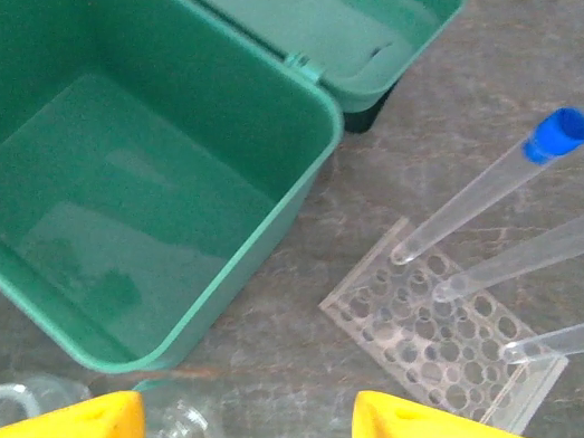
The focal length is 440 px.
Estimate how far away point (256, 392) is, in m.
0.279
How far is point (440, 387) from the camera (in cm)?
28.4
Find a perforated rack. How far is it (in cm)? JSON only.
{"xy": [437, 346], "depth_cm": 29.0}
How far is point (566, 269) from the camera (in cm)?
32.1
